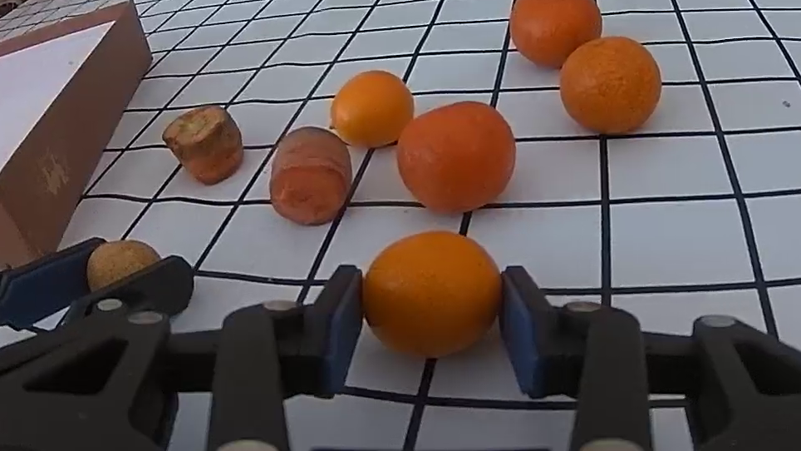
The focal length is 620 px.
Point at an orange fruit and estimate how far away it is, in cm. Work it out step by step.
Position in the image: (430, 287)
Edge pixels: (431, 231), (431, 356)
Span in the image = 356 - 231 = 125 px
Actual span ~ 2.8 cm
Depth = focal length * actual span / span in the image = 620 * 2.8 / 125 = 13.9 cm
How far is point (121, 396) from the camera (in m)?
0.065
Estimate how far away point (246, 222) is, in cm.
22.9
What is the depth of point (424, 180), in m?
0.201
